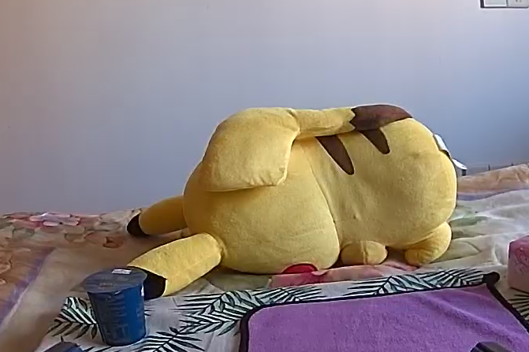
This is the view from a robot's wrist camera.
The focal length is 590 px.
Q: If a plate must go to the right of both the blue cup and the yellow plush toy in the image, which one must it go beside, the blue cup or the yellow plush toy?
A: the yellow plush toy
Q: Relative to the blue cup, is steering to the right a move toward or away from it?
A: away from
